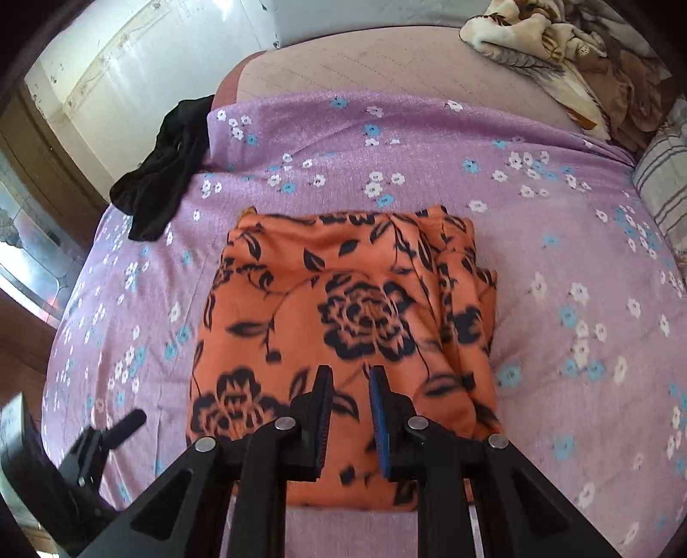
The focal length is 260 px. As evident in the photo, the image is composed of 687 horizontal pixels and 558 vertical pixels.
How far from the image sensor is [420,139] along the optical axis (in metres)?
0.324

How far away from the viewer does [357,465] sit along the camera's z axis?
0.133m

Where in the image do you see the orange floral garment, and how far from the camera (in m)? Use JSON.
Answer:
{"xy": [343, 326], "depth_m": 0.185}

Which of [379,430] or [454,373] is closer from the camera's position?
[379,430]

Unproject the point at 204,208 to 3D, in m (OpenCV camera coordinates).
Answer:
(-0.241, -0.157, 0.376)

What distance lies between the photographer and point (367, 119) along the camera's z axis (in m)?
0.335

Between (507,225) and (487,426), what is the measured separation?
218 mm

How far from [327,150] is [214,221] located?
207 mm

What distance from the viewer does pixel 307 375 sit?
0.167 meters

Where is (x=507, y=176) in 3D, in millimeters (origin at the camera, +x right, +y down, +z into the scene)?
(219, -173, 284)

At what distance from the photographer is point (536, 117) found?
25.3 cm

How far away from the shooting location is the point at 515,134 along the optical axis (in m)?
0.274

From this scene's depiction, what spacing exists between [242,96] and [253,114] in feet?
0.189

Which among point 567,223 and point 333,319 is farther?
point 567,223

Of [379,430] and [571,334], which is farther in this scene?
[571,334]

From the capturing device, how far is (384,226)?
21.6 cm

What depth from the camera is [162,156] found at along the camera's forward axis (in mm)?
431

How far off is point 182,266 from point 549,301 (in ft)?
1.489
